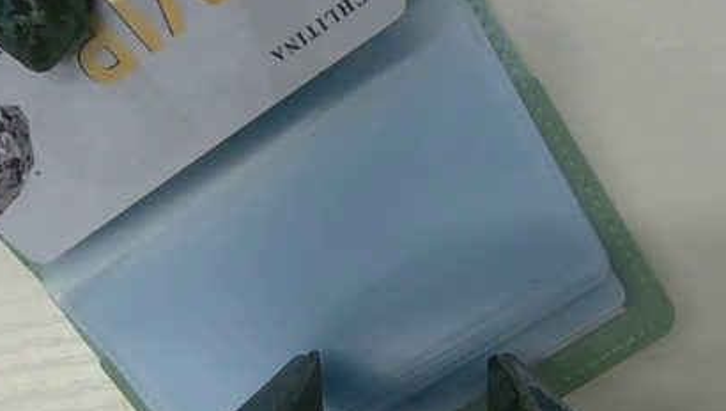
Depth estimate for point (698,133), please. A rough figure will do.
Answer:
Maybe 15 centimetres.
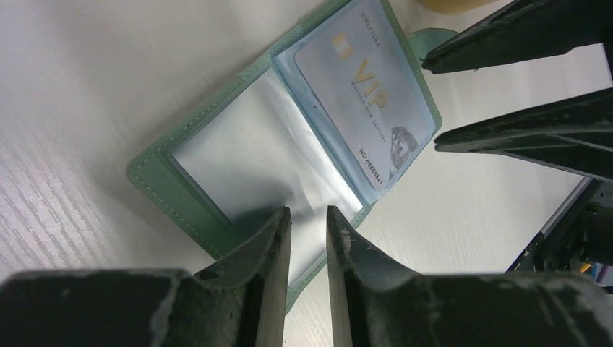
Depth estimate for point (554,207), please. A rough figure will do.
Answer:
Maybe 32 centimetres.
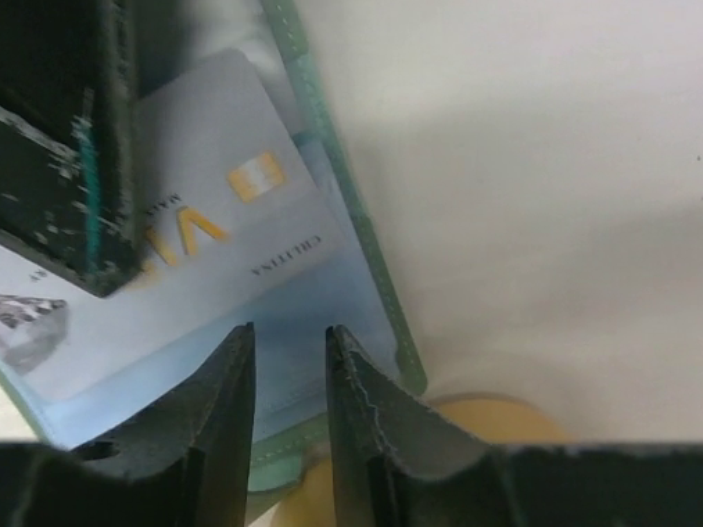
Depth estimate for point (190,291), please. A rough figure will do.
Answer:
Maybe 14 centimetres.
